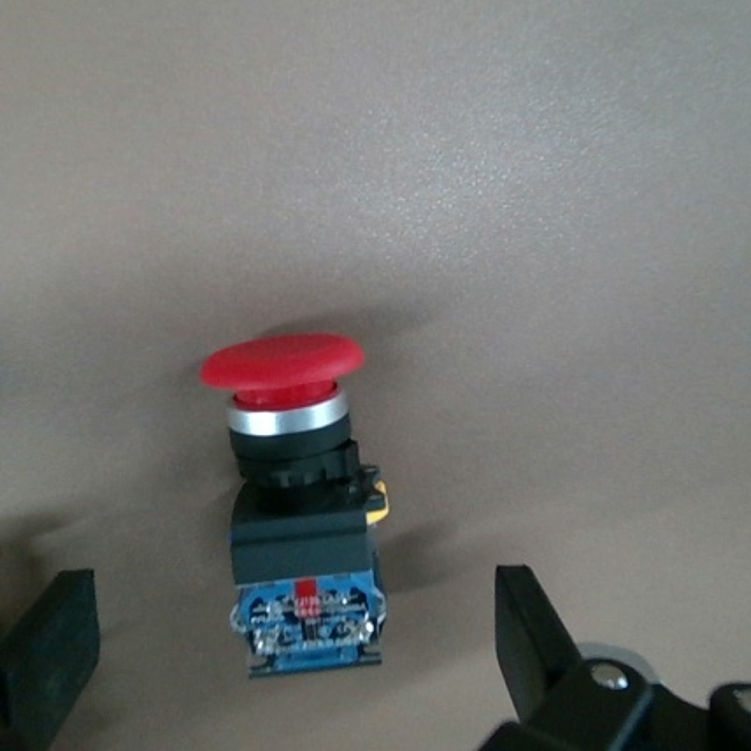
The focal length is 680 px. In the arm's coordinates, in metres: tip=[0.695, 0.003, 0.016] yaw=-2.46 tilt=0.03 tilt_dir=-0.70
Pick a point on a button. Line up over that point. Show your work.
Button: pixel (293, 488)
Where the gripper would land: (296, 575)
Offset right in the picture ≈ -0.001 m
Offset up in the picture ≈ 0.020 m
Picture right, in the arm's axes = (cos(yaw), sin(yaw)) = (cos(-2.46), sin(-2.46)) = (-0.777, -0.630)
Picture up, in the arm's axes = (-sin(yaw), cos(yaw)) = (0.630, -0.777)
Move = offset right × picture right + offset up × picture up = -0.001 × (-0.777, -0.630) + 0.020 × (0.630, -0.777) = (0.013, -0.015) m
Target = tip + move = (0.695, 0.003) + (0.013, -0.015) = (0.708, -0.012) m
Distance to move = √(0.013² + (-0.015)²) = 0.01985 m
Lined up before the move (within 0.02 m)? 0.01985 < 0.02, so yes
